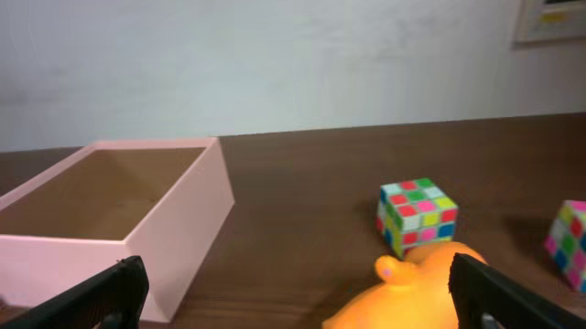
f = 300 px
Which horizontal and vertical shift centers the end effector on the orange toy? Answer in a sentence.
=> Aligning the claw with the orange toy in the tool frame takes 7.8 cm to the right and 9.9 cm down.
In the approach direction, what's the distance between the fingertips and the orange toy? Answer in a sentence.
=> Moving straight along its axis, the tool tip reaches the level of the orange toy after 7.2 cm.
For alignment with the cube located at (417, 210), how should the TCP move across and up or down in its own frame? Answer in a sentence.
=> The gripper should go 12.2 cm to the right and 8.9 cm down.
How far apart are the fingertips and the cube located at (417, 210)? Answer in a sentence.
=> The straight-line distance between the gripper tips and the cube located at (417, 210) is 22.7 cm.
